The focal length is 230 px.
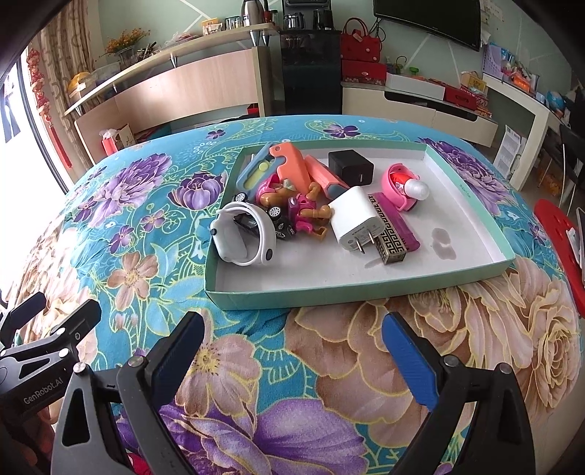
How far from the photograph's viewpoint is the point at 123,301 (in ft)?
0.59

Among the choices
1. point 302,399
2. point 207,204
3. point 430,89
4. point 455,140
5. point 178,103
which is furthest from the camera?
point 178,103

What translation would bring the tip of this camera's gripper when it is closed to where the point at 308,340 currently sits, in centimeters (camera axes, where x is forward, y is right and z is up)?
(2.4, 1.1, -2.8)

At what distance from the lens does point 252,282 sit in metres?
0.19

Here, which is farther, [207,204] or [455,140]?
[455,140]

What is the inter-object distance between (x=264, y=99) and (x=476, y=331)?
1.13 meters

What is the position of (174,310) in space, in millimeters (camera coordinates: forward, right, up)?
(173, -102, -51)

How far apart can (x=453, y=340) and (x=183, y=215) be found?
1.027 feet

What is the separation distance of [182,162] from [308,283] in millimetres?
317

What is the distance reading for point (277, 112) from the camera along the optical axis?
130.7cm

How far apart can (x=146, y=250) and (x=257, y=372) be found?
18.5 cm

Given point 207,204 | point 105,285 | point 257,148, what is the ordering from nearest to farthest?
1. point 105,285
2. point 207,204
3. point 257,148

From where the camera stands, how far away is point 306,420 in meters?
0.12

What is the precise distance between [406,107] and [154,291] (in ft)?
5.04

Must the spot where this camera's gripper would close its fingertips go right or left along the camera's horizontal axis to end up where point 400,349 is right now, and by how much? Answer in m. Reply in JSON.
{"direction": "right", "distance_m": 0.048}

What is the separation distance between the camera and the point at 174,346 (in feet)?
0.25

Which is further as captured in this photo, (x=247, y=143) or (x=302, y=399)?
(x=247, y=143)

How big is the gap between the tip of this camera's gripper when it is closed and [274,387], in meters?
0.06

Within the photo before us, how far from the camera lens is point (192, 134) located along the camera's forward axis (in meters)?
0.42

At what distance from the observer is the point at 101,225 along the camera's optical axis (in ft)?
0.86

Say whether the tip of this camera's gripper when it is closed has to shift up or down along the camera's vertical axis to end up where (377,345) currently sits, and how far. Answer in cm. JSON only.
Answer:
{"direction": "down", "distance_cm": 3.2}

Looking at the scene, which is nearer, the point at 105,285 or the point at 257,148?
the point at 105,285

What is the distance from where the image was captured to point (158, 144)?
1.396 ft

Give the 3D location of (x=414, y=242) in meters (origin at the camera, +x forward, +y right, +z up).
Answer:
(0.186, 0.114, 0.009)

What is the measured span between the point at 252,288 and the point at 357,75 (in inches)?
60.07

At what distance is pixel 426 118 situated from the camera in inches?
42.66

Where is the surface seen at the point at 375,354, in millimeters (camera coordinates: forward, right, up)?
(140, 60, -74)
